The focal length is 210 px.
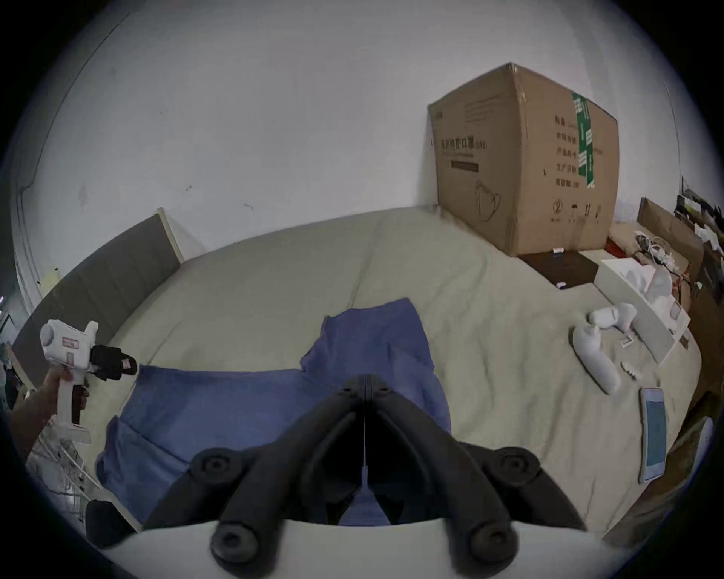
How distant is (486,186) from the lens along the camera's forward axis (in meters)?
0.512

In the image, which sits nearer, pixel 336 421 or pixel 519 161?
pixel 336 421

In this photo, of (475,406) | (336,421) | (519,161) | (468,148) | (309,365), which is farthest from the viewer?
(468,148)

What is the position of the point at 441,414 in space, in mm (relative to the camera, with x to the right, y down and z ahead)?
(91, 141, 206)

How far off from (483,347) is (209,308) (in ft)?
2.076

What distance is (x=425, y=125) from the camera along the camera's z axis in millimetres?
763

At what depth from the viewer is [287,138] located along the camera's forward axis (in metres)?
0.772

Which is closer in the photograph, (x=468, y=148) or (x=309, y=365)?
(x=309, y=365)

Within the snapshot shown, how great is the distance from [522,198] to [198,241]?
4.867 feet

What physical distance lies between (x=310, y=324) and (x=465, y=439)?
0.304m

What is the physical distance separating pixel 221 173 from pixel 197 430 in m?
1.101

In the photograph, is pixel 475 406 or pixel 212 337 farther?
pixel 212 337

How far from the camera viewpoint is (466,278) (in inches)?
16.45

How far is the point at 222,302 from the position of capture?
49.8cm

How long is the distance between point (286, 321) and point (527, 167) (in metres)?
0.629

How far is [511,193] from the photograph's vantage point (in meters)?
0.411

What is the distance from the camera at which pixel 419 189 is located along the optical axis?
3.077ft

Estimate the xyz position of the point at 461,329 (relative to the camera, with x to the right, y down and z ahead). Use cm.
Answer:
(15.7, 6.2, 31.0)

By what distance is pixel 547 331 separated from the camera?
0.262m

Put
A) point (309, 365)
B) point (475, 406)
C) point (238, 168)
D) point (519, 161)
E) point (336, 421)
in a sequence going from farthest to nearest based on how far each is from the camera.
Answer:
point (238, 168) → point (519, 161) → point (309, 365) → point (475, 406) → point (336, 421)

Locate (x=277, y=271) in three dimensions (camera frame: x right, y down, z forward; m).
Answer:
(-0.245, -0.054, 0.591)

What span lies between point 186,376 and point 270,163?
3.051ft

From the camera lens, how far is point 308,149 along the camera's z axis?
81.3 centimetres
